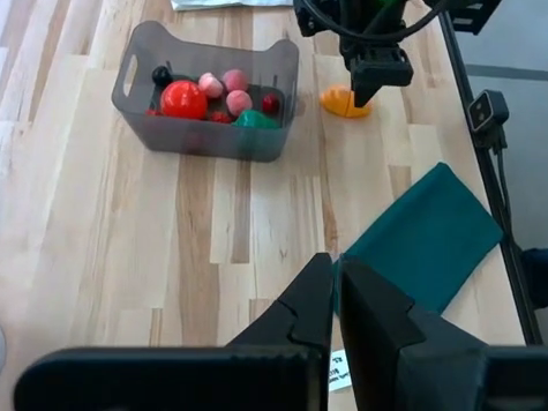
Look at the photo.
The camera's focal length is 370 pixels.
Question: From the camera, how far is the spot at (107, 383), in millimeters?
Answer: 37

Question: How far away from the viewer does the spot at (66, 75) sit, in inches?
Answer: 20.3

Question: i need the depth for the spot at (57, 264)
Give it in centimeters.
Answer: 41.4

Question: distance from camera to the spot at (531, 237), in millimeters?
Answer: 1425

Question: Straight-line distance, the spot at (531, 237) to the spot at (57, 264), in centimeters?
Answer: 162.9

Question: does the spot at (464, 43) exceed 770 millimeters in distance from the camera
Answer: Yes.

